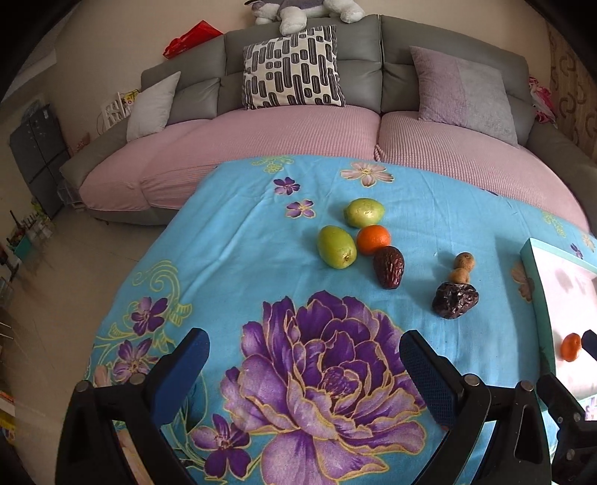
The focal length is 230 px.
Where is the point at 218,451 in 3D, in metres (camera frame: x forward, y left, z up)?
(0.136, 0.072, -0.160)

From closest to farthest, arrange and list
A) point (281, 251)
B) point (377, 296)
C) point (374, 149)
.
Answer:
point (377, 296)
point (281, 251)
point (374, 149)

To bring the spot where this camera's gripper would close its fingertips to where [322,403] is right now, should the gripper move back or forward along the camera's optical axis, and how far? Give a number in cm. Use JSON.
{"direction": "forward", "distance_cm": 2.9}

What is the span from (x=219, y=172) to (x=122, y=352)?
1.174 feet

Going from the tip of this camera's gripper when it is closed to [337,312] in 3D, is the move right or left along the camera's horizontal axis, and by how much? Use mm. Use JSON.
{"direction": "right", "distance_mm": 33}

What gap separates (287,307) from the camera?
21.7 cm

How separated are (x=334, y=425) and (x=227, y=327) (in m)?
0.13

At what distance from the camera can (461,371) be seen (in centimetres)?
15.6

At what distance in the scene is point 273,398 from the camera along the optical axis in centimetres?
16.6

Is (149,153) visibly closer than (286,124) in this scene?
No

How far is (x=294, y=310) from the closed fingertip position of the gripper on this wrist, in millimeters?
86

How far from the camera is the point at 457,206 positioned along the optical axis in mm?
291

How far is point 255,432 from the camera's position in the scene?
0.15 metres

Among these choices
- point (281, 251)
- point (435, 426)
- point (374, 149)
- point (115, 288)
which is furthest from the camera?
point (115, 288)

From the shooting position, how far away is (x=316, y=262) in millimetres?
252

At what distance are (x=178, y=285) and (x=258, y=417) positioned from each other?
0.17 meters

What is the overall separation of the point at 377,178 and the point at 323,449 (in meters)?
0.37

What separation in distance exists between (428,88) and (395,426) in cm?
89.7

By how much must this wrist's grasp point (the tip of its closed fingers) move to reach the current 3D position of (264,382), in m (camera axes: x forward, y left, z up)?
(0.043, 0.032, -0.067)

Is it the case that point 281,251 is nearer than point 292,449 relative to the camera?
No

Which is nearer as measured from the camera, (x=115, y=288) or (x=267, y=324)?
(x=267, y=324)

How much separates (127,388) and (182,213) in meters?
0.33

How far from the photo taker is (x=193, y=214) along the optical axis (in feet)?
1.05

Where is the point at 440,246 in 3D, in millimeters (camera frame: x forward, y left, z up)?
(251, -173, 21)

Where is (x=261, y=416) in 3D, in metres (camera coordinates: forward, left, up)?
(0.155, 0.033, -0.126)

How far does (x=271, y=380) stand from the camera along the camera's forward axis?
0.17m

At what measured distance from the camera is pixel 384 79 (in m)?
0.68
